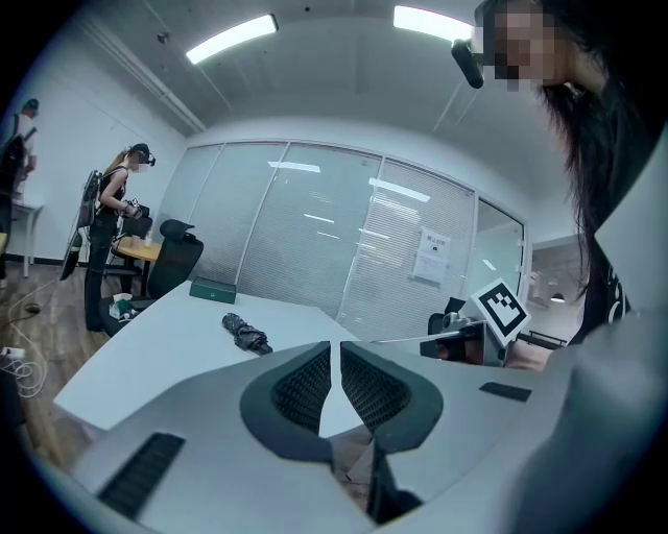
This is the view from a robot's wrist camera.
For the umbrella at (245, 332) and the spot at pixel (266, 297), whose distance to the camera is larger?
It's the spot at pixel (266, 297).
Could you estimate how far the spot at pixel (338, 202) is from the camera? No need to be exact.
The camera is 141 cm from the spot at pixel (338, 202).
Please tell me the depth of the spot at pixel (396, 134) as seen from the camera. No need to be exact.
Somewhere near 141 cm.
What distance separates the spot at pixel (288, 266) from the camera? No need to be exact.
Somewhere near 141 cm.
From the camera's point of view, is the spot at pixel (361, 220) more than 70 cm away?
yes
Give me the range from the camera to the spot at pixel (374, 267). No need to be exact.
Depth: 135 cm.
